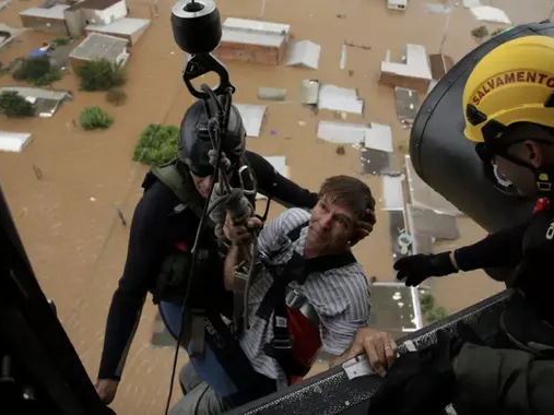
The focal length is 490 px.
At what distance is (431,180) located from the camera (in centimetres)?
171

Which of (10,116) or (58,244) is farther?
(10,116)

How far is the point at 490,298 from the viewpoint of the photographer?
1483 mm

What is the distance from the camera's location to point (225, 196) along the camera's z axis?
862 mm

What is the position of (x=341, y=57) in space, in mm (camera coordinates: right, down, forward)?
(550, -1283, 4220)

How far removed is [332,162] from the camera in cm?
336

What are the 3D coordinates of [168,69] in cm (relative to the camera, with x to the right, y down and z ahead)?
(-89, -113, 401)

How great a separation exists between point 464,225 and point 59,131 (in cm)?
283

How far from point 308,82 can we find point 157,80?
120 centimetres

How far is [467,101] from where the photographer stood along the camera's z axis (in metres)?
1.26

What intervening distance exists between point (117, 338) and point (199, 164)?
65cm

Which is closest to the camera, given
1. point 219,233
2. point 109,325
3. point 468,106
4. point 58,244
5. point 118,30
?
point 219,233

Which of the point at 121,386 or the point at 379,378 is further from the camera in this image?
the point at 121,386

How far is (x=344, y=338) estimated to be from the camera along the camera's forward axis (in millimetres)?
1341

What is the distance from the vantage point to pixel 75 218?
3008 mm

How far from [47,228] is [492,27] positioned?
13.6 feet

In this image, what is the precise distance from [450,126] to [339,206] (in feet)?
1.63

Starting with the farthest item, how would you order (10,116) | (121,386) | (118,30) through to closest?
(118,30) → (10,116) → (121,386)

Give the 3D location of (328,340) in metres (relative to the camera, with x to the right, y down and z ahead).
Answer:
(0.14, 0.37, 1.37)

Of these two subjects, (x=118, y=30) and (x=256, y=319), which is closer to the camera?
(x=256, y=319)

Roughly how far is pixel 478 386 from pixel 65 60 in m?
4.03

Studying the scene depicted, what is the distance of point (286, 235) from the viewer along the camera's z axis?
1482 millimetres

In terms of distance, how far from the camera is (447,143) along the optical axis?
1.55 meters
